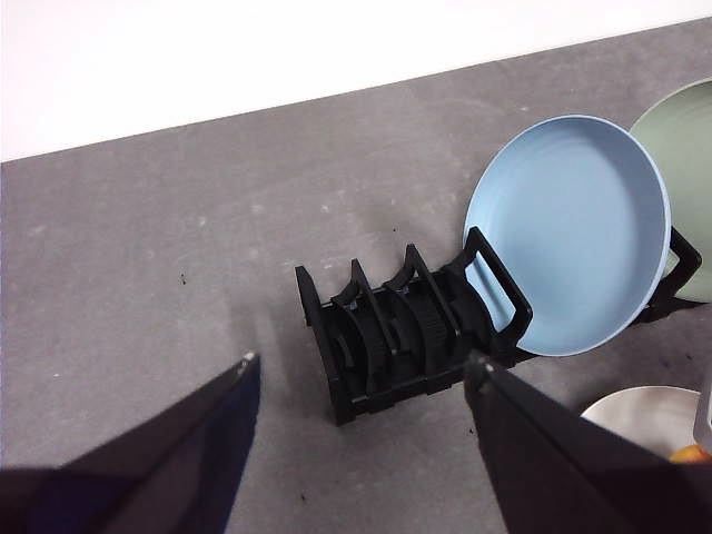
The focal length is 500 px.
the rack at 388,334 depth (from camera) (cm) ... 40.8
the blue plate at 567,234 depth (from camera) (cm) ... 44.1
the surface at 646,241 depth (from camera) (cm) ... 37.7
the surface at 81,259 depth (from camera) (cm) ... 56.6
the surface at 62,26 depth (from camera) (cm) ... 58.8
